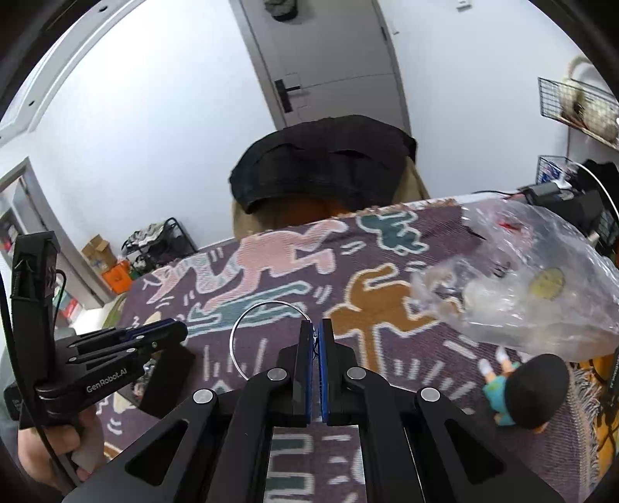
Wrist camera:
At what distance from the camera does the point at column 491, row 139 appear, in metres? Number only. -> 0.616
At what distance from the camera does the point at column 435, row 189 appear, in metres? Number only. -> 1.314
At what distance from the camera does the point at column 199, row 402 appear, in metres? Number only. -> 0.062
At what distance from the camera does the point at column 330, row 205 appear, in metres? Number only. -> 0.649
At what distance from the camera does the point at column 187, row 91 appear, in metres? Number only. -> 1.095
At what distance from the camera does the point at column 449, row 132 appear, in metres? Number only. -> 0.902
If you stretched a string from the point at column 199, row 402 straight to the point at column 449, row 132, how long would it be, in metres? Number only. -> 1.308
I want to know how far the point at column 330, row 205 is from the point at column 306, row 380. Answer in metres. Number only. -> 0.608
